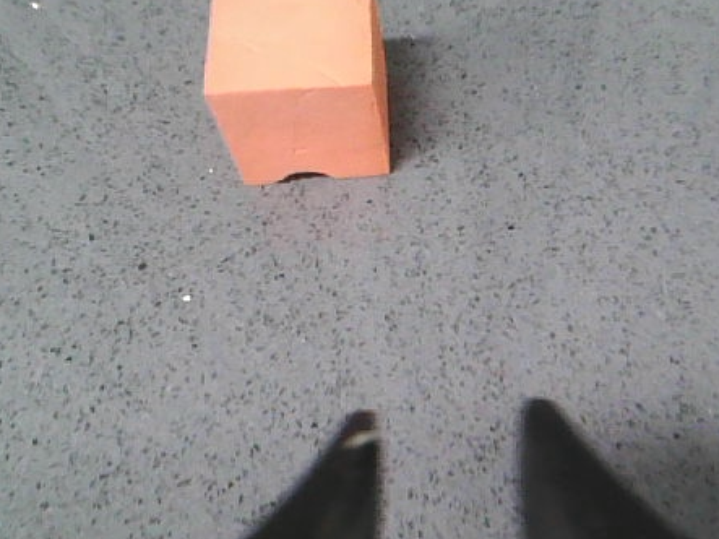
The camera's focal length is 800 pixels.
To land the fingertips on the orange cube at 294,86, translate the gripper 5.9 cm to the left, 2.4 cm up and 19.2 cm forward.
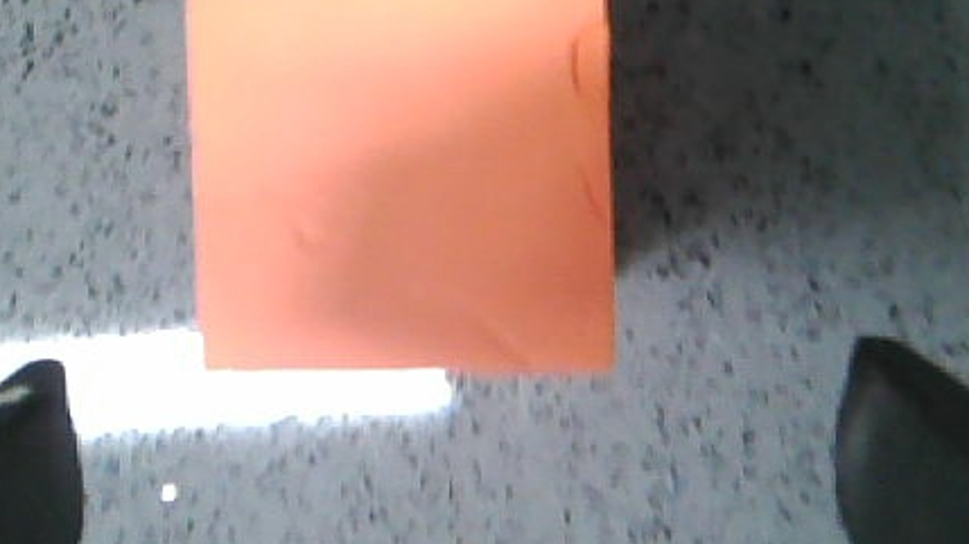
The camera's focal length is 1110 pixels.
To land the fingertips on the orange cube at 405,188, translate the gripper 1.1 cm to the left, 0.5 cm up and 5.2 cm forward.
